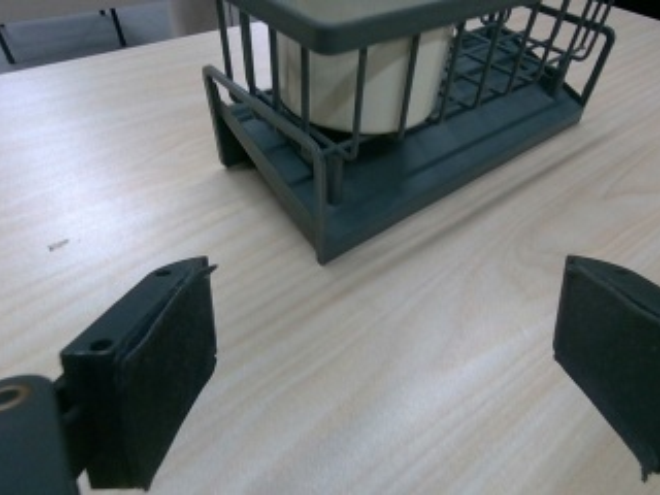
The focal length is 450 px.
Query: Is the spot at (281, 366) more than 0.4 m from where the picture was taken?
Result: no
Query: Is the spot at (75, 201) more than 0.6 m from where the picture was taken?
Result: no
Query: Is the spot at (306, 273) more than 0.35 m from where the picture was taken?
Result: no
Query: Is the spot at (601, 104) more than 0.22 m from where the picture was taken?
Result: yes
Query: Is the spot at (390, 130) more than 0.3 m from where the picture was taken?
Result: no
